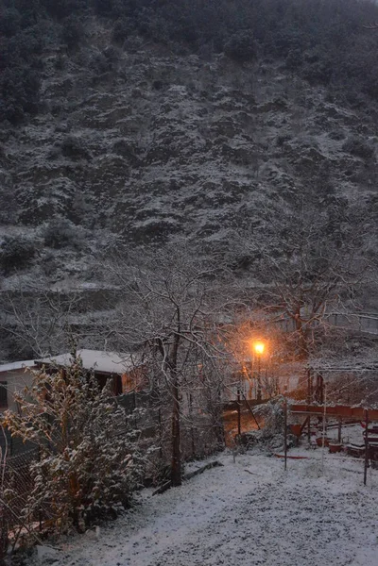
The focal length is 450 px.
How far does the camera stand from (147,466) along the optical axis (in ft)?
29.7

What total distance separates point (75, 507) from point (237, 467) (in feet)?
13.5

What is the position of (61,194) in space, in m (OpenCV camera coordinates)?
(-9.95, -6.92, 35.16)

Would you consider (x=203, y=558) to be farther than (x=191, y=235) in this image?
No

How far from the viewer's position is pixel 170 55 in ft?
152

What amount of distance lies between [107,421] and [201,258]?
19.4m

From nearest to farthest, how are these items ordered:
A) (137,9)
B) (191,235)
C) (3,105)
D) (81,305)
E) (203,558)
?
(203,558)
(81,305)
(191,235)
(3,105)
(137,9)

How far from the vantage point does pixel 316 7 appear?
53344mm

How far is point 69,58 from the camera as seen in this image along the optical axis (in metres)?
44.9

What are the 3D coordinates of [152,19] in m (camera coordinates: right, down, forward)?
(-3.86, -27.99, 47.59)

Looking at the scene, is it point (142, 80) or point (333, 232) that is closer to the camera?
point (333, 232)

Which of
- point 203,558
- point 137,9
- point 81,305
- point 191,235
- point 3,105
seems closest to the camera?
point 203,558

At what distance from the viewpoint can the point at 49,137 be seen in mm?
38594

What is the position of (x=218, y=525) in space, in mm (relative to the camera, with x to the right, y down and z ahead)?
(459, 3753, 6926)

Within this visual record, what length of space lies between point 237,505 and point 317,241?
14865 mm

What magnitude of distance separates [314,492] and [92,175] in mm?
33908

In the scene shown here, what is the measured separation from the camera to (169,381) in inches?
305

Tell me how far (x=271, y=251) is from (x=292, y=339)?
14182 mm

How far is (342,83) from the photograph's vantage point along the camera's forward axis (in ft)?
149

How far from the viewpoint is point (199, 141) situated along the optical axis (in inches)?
1531

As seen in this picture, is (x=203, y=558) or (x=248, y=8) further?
(x=248, y=8)

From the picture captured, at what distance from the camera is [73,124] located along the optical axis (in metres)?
40.3

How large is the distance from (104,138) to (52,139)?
174 inches
